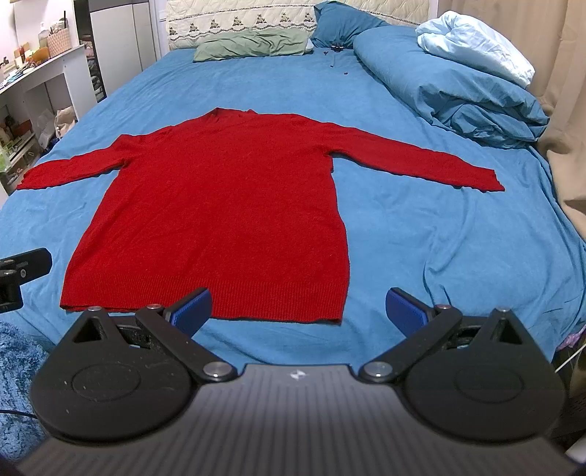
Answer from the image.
**Need to know the nearer one: the point at 84,88 or the point at 182,37. Answer in a sentence.**
Of the point at 84,88 and the point at 182,37, the lower depth value goes to the point at 84,88.

**Need to know the nearer one: the point at 143,25 or the point at 159,47. Answer in a sentence.**
Of the point at 143,25 and the point at 159,47, the lower depth value goes to the point at 143,25.

**Need to know the nearer one: the point at 494,108 or the point at 234,30. Answer in a sentence.**
Of the point at 494,108 and the point at 234,30, the lower depth value goes to the point at 494,108.

**Estimate the distance from the camera to the point at 360,25. (Unit: feet) Answer in a sentence.**
The depth at the point at 360,25 is 4.3 ft.

**Measure the point at 143,25 to the point at 84,88, straight line. (Unit: feet) Answer in a sentence.**
The actual distance between the point at 143,25 and the point at 84,88 is close to 3.0 ft.

